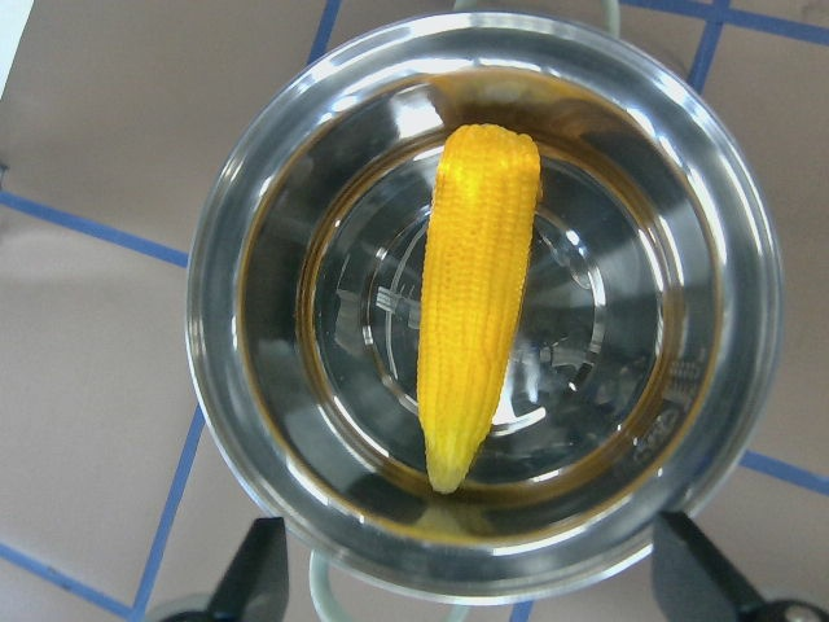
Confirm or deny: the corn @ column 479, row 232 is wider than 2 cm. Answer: yes
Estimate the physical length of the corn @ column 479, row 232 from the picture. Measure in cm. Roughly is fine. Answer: Probably 17 cm.
